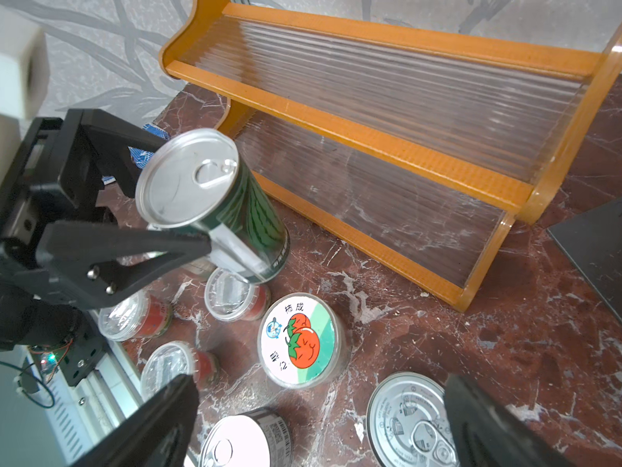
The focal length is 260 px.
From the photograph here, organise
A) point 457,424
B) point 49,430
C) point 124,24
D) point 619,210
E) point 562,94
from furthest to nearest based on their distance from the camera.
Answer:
1. point 124,24
2. point 49,430
3. point 619,210
4. point 562,94
5. point 457,424

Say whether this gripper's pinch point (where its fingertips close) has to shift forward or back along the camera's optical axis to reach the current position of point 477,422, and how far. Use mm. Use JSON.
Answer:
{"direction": "back", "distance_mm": 21}

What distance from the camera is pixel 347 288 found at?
34.8cm

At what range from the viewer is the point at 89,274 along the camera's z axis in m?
0.15

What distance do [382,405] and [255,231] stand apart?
0.565 ft

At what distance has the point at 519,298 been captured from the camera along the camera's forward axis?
284 mm

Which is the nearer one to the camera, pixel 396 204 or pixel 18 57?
pixel 18 57

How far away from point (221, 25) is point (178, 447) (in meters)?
0.49

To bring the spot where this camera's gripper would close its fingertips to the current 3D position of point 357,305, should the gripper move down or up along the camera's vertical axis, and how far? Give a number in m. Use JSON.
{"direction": "down", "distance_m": 0.036}

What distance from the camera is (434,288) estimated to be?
294mm

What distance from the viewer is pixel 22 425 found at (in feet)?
1.35

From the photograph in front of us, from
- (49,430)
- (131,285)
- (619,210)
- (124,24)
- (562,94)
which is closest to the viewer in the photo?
(131,285)

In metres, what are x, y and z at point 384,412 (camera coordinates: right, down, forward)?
(0.062, 0.140, 0.217)

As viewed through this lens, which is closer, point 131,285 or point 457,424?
point 457,424

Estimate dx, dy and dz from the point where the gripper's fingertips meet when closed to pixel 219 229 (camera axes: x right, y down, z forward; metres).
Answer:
(-0.066, -0.054, 0.084)

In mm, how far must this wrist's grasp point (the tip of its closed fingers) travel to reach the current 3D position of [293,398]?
259

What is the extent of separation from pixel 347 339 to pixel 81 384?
1.352ft

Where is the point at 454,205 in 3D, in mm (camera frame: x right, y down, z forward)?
(193, -35, 346)

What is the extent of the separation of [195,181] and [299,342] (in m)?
0.17

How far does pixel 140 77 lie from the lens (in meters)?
0.65

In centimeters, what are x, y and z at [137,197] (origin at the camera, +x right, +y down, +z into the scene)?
(-11.6, -2.2, 18.0)

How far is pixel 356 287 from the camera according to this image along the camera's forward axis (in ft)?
1.13

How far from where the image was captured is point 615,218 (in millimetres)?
283

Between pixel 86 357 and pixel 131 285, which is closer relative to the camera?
pixel 131 285

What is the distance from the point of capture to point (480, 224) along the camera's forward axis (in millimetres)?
327

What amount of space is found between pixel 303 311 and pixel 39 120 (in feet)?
0.78

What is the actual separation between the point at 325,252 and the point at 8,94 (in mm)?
311
